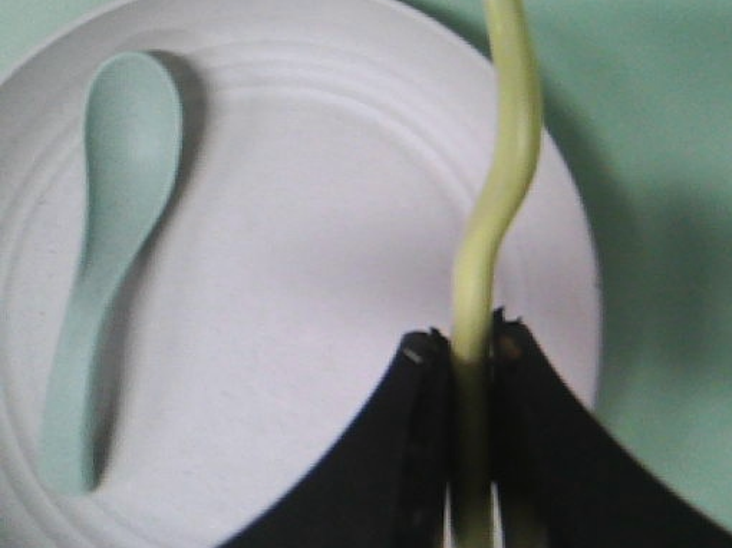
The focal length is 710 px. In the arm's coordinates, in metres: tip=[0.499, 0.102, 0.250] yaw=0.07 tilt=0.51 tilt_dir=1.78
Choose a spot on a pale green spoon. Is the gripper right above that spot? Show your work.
Pale green spoon: at (132, 131)
Where the gripper would land: (472, 383)
Offset right in the image ≈ -0.122 m
Offset up in the image ≈ 0.073 m
Image right, in the arm's axes = (cos(yaw), sin(yaw)) = (cos(0.07), sin(0.07)) = (0.998, 0.070)
Image up, in the arm's axes = (-sin(yaw), cos(yaw)) = (-0.070, 0.998)
Move = offset right · image right + offset up · image up = -0.122 · (0.998, 0.070) + 0.073 · (-0.070, 0.998) = (-0.127, 0.064) m
Target = tip + move = (0.499, 0.102) + (-0.127, 0.064) = (0.372, 0.166) m
Length of the move = √((-0.127)² + 0.064²) = 0.142 m
Lined up (within 0.02 m)? 0.142 ≥ 0.02, so no
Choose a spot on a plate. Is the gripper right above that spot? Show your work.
Plate: at (339, 112)
Where the gripper would land: (472, 383)
Offset right in the image ≈ -0.053 m
Offset up in the image ≈ 0.078 m
Image right, in the arm's axes = (cos(yaw), sin(yaw)) = (cos(0.07), sin(0.07)) = (0.998, 0.070)
Image up, in the arm's axes = (-sin(yaw), cos(yaw)) = (-0.070, 0.998)
Move = offset right · image right + offset up · image up = -0.053 · (0.998, 0.070) + 0.078 · (-0.070, 0.998) = (-0.058, 0.074) m
Target = tip + move = (0.499, 0.102) + (-0.058, 0.074) = (0.441, 0.176) m
Length of the move = √((-0.058)² + 0.074²) = 0.094 m
Lined up (within 0.02 m)? 0.094 ≥ 0.02, so no
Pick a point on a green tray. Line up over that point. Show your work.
Green tray: at (725, 78)
Where the gripper would land: (472, 383)
Offset right in the image ≈ 0.079 m
Offset up in the image ≈ 0.087 m
Image right, in the arm's axes = (cos(yaw), sin(yaw)) = (cos(0.07), sin(0.07)) = (0.998, 0.070)
Image up, in the arm's axes = (-sin(yaw), cos(yaw)) = (-0.070, 0.998)
Move = offset right · image right + offset up · image up = 0.079 · (0.998, 0.070) + 0.087 · (-0.070, 0.998) = (0.073, 0.092) m
Target = tip + move = (0.499, 0.102) + (0.073, 0.092) = (0.572, 0.194) m
Length of the move = √(0.073² + 0.092²) = 0.117 m
Lined up before moving (within 0.02 m)? 0.117 ≥ 0.02, so no
